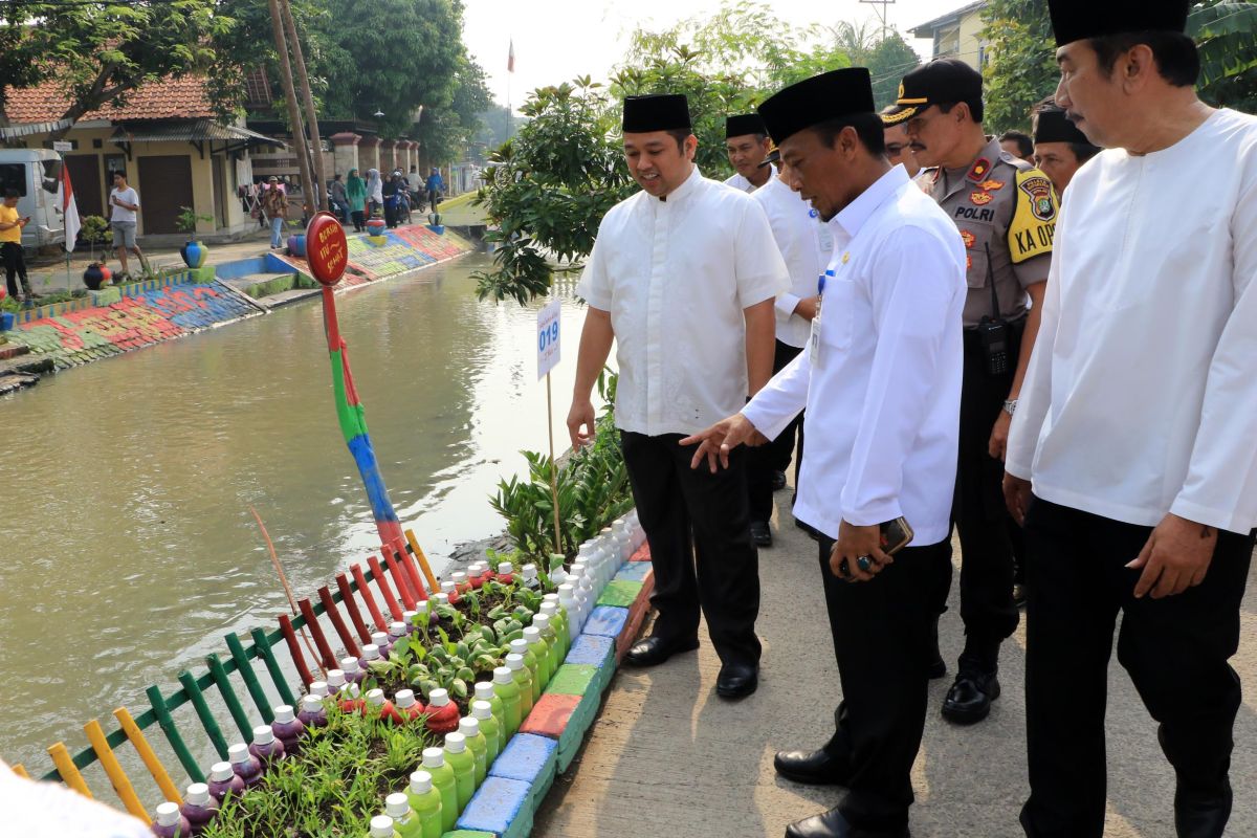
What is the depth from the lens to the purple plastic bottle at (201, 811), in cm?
252.7
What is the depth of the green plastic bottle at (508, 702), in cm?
309.2
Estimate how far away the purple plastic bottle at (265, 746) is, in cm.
281.2
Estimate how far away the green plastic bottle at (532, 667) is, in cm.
329.9
